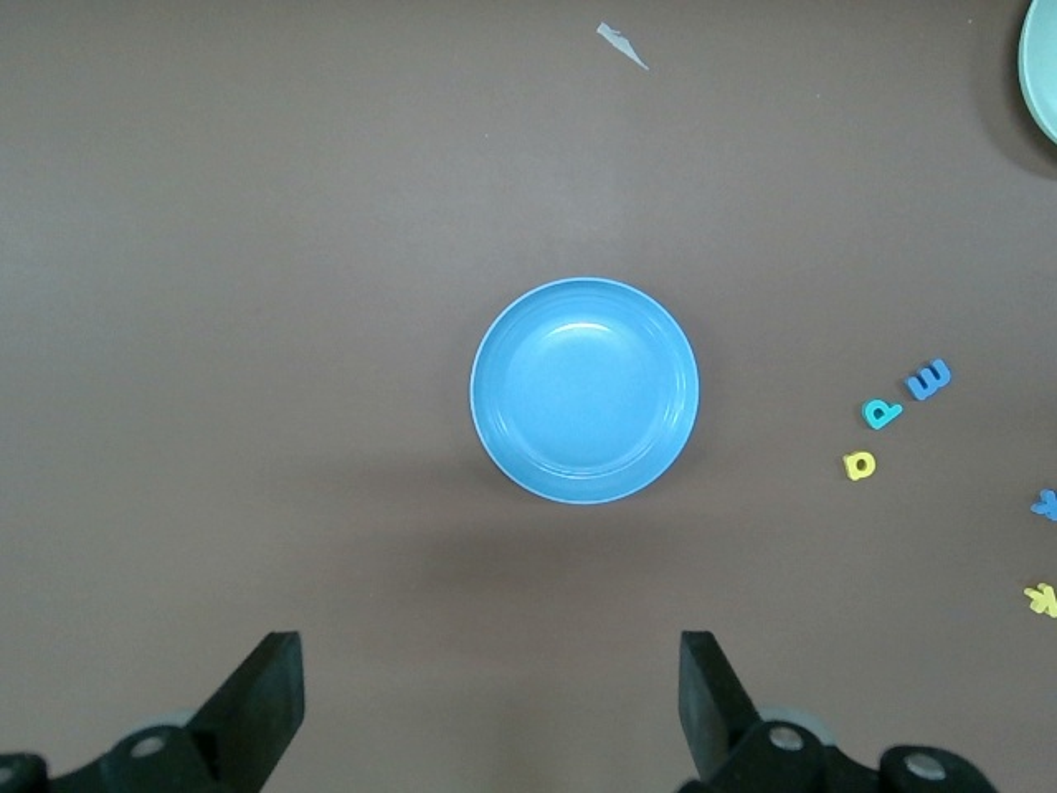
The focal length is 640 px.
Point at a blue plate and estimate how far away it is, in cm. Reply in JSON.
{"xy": [585, 370], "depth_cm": 56.8}
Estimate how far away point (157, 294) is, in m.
0.562
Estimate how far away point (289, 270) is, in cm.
56.0
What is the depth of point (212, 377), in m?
0.572
